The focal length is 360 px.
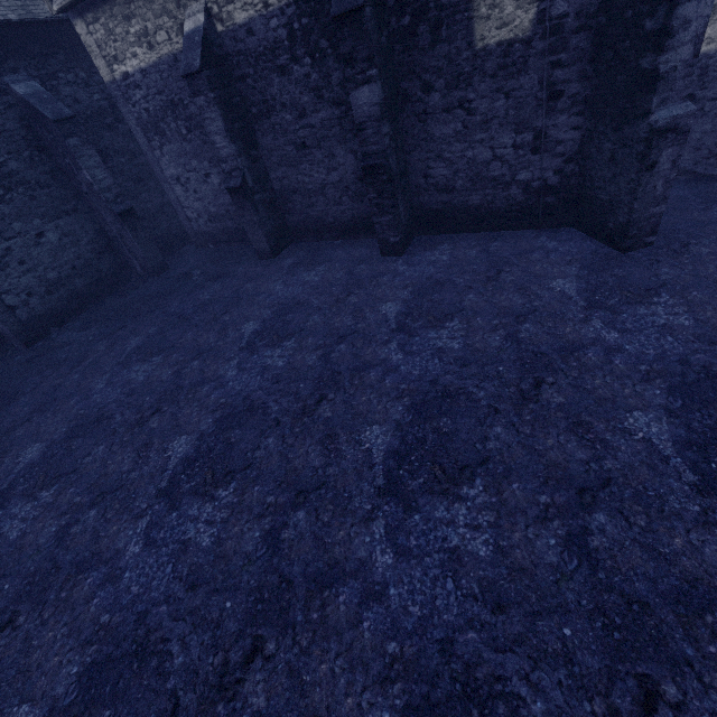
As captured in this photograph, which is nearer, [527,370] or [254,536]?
[254,536]

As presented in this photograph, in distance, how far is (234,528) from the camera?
458cm

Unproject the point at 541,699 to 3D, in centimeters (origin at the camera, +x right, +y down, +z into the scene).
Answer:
(144, 269, 282)

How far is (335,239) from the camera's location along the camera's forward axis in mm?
11195

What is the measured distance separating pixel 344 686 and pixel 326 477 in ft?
6.95

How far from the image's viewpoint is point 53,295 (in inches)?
431

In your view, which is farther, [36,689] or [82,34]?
[82,34]

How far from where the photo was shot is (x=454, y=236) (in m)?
9.42

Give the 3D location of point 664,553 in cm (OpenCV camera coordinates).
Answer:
(285, 182, 333)

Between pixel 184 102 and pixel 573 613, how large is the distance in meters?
13.7

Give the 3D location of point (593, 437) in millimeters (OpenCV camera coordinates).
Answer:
(2851, 960, 4355)

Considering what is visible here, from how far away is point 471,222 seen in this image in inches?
362

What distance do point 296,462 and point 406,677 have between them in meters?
2.72

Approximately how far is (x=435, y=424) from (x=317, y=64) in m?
8.54

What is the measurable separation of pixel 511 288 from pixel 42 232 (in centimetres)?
1302

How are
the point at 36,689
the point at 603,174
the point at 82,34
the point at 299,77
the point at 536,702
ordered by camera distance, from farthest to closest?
the point at 82,34
the point at 299,77
the point at 603,174
the point at 36,689
the point at 536,702

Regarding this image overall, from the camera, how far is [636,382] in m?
4.79

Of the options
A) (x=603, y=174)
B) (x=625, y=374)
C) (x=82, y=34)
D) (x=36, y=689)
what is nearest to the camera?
(x=36, y=689)

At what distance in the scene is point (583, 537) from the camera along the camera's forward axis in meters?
3.59

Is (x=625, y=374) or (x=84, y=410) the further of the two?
(x=84, y=410)

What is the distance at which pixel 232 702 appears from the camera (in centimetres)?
326

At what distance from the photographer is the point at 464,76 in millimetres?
7309

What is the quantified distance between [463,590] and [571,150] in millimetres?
8351
